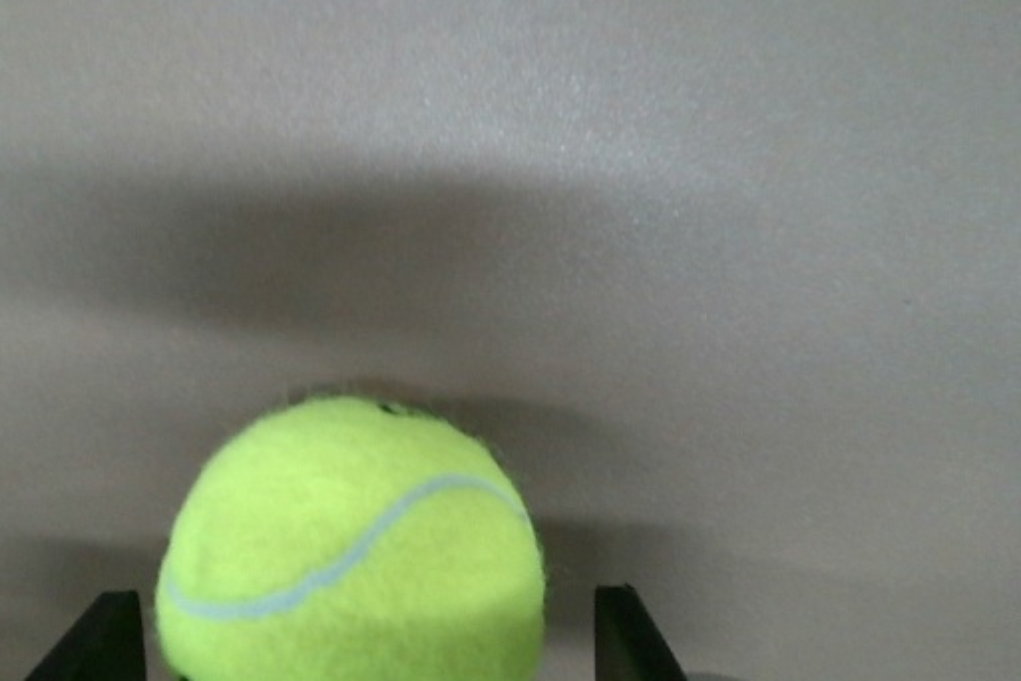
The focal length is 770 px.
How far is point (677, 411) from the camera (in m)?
0.160
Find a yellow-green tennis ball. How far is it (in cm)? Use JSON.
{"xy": [351, 592], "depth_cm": 11.4}
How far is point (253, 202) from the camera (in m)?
0.156
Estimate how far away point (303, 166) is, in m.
0.154
